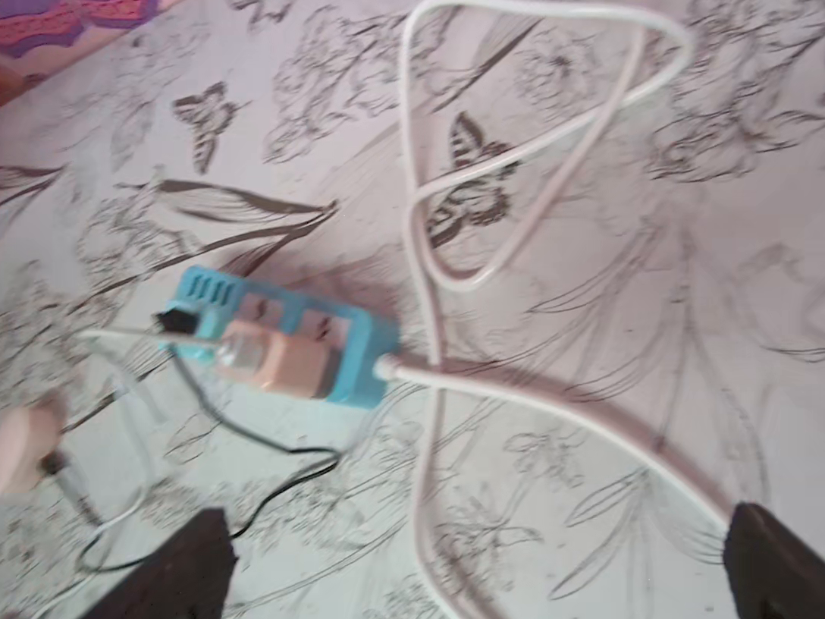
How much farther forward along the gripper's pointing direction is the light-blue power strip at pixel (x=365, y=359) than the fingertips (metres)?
0.158

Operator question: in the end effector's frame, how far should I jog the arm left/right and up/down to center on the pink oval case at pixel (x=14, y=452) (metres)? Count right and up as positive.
-0.332, -0.197

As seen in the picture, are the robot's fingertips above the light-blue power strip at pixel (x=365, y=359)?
no

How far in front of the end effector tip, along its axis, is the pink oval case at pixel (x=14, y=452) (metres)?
0.200

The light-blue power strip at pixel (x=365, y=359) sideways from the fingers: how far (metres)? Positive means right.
-0.061

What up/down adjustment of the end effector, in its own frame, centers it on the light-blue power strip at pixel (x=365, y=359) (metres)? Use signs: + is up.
-0.084

